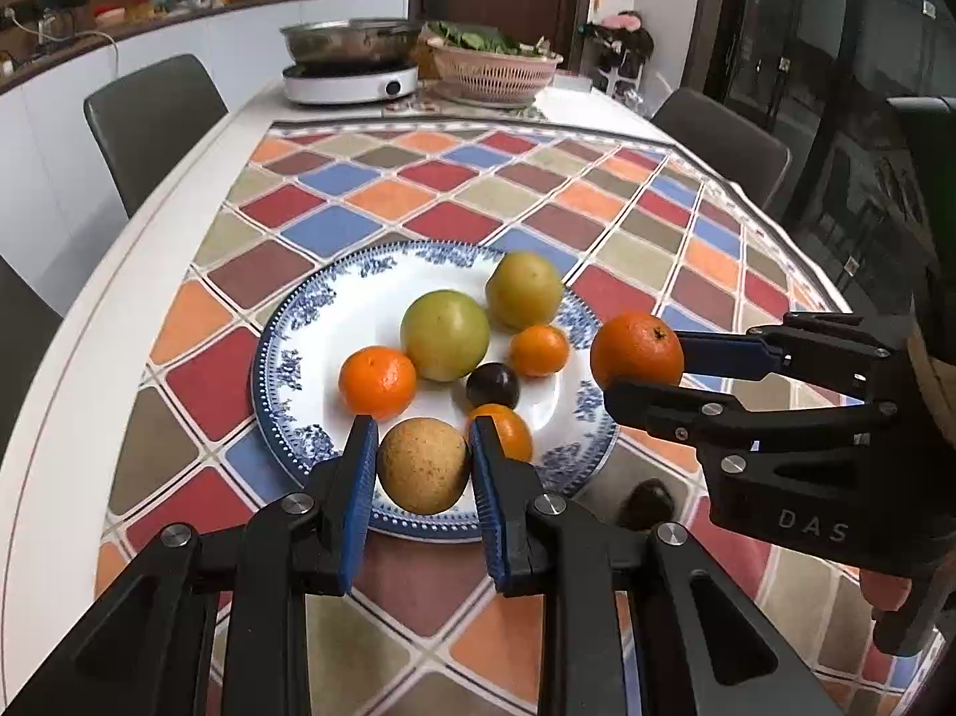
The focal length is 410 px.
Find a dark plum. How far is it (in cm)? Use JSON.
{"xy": [493, 385], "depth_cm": 20.7}
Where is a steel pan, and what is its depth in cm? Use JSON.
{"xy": [355, 57], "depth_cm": 56.1}
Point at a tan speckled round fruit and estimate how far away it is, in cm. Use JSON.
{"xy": [423, 465], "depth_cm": 10.2}
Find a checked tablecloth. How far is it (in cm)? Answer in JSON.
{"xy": [415, 217], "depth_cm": 36.3}
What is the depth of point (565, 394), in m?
0.226
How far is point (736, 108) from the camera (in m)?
1.272
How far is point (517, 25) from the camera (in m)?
1.798
